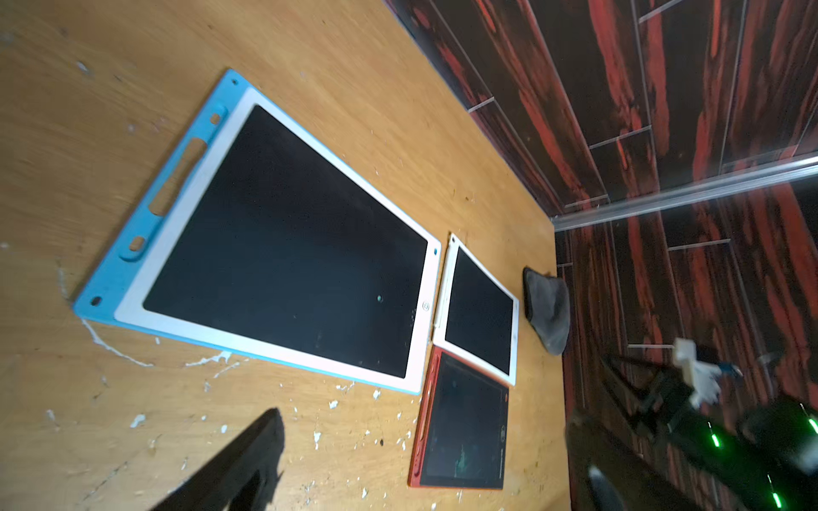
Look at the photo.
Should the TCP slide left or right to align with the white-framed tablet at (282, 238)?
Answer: Left
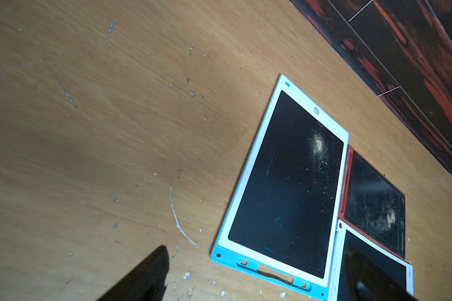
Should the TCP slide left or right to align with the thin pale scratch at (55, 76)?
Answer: Left
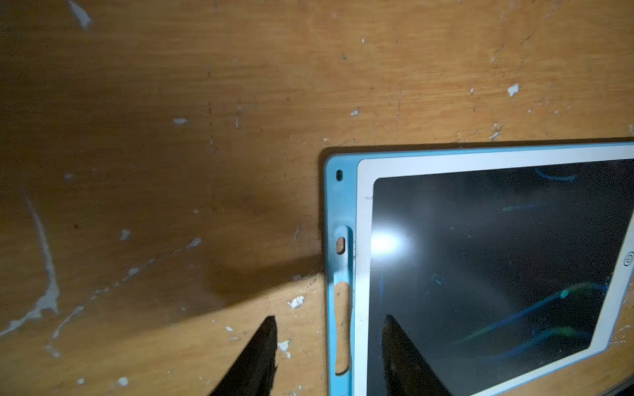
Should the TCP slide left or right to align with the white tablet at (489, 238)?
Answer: Right
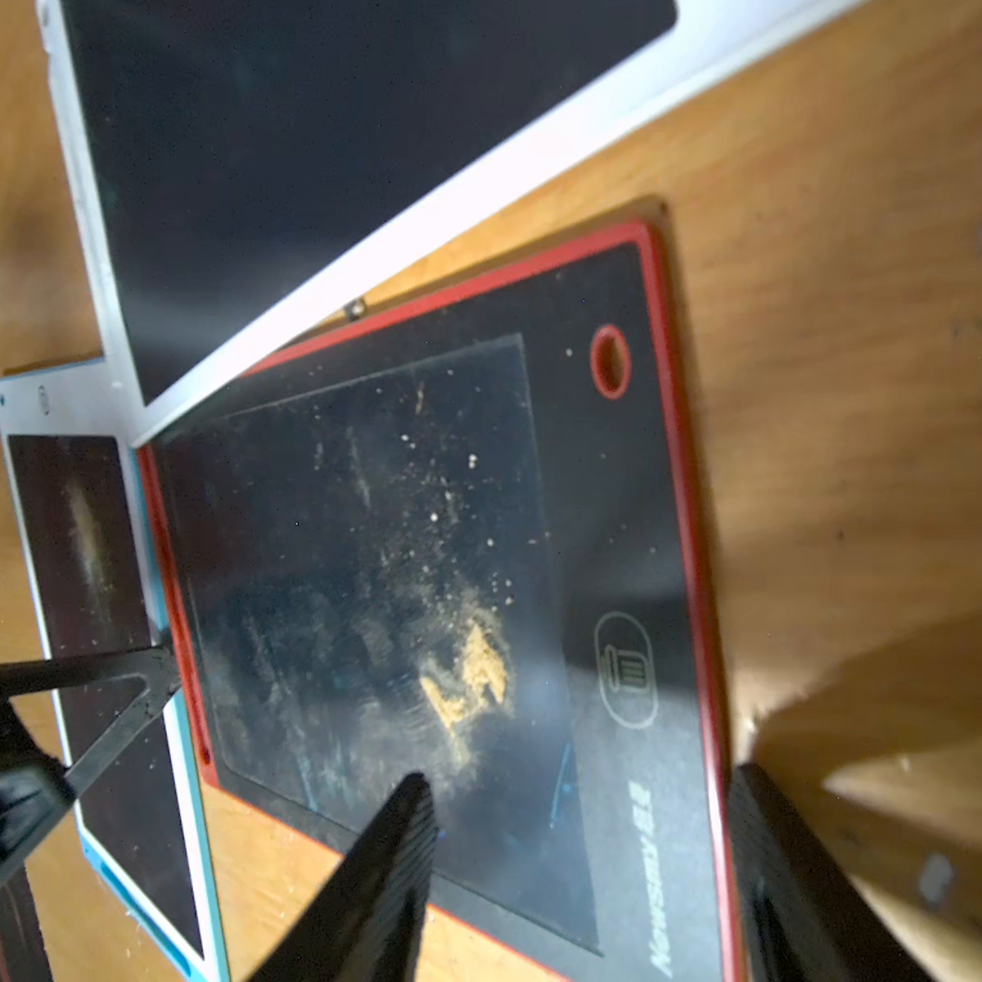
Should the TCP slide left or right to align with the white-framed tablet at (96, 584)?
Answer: Left
